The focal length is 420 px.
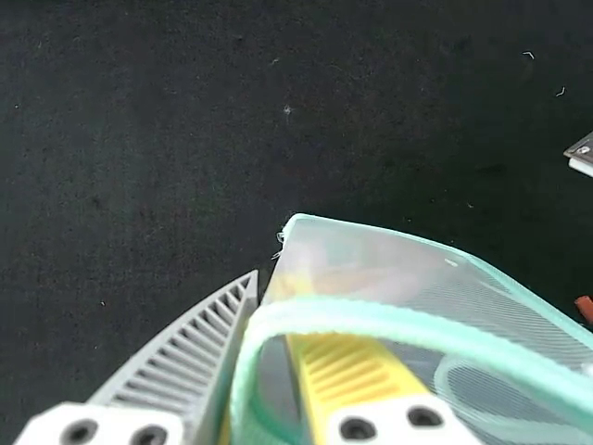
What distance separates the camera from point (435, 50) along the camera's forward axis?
26.0cm

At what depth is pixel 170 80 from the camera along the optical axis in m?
0.26

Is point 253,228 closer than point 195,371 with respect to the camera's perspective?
No

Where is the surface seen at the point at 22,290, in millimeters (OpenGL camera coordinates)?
(-157, -44, -251)

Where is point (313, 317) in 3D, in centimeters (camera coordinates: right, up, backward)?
(0.6, -2.3, -9.7)

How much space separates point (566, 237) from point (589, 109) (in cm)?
7.9

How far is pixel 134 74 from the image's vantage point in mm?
263

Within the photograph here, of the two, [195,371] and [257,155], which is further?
[257,155]

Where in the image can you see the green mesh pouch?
(435,287)

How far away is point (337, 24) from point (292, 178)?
101 millimetres

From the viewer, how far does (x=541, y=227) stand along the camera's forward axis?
0.25 m

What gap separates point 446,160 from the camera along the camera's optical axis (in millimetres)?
252

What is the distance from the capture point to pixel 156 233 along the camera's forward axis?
25.3cm

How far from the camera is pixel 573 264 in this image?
0.801ft

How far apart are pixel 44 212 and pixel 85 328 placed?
7.4 centimetres

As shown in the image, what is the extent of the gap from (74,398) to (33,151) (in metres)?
0.15

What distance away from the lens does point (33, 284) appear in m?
0.25
